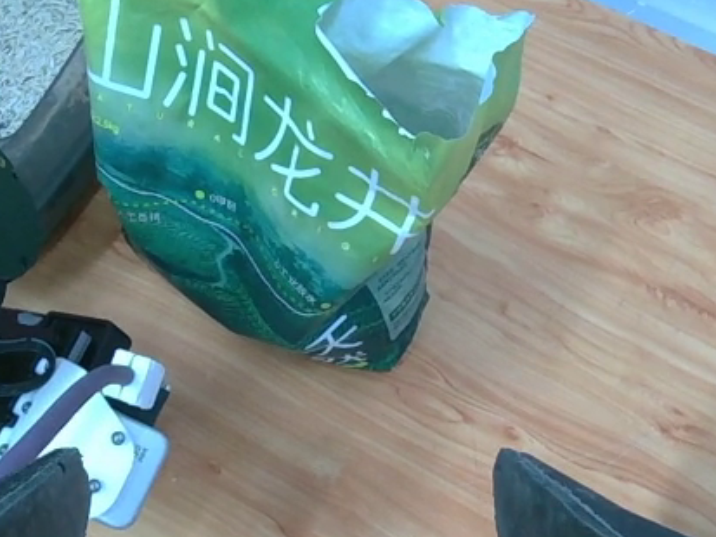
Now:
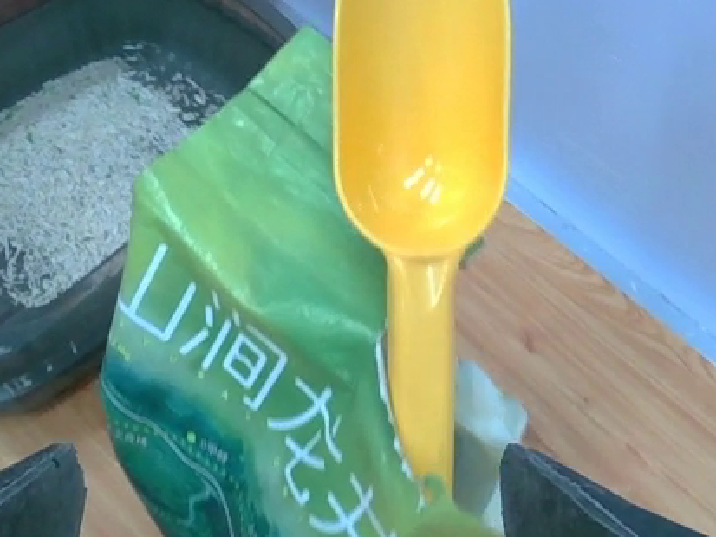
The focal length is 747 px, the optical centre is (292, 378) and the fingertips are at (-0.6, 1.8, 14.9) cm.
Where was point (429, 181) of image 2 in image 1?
out of view
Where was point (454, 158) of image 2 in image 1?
out of view
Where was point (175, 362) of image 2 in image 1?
[163, 119]
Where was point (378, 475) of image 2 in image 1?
[374, 154]
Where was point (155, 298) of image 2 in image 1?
[124, 58]
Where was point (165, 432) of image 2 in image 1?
[174, 198]
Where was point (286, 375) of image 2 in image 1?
[257, 93]
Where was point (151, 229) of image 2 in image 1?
out of view
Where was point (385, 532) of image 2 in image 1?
[405, 198]
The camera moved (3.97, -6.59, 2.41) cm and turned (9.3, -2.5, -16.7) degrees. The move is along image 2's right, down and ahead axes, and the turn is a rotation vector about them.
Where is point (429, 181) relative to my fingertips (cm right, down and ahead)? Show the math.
Same point in image 1: out of view, so can't triangulate
Depth ≈ 26.7 cm
Right of the camera = (x - centre x) * depth / focal length = (429 - 292) * 26.7 / 747 = 4.9 cm
Down from the camera = (y - centre y) * depth / focal length = (181 - 378) * 26.7 / 747 = -7.0 cm
Offset = (right, down, depth) - fingertips = (4.9, -7.0, 26.7) - (-0.6, 1.8, 14.9) = (5.5, -8.8, 11.8) cm
Would closing now pinch that exact spot? no
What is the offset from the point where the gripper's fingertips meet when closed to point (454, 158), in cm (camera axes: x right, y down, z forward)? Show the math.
Same point in image 1: out of view, so can't triangulate
Depth ≈ 26.3 cm
Right of the camera = (x - centre x) * depth / focal length = (454 - 292) * 26.3 / 747 = 5.7 cm
Down from the camera = (y - centre y) * depth / focal length = (158 - 378) * 26.3 / 747 = -7.7 cm
Offset = (right, down, depth) - fingertips = (5.7, -7.7, 26.3) - (-0.6, 1.8, 14.9) = (6.3, -9.5, 11.4) cm
Would closing now pinch that exact spot? no
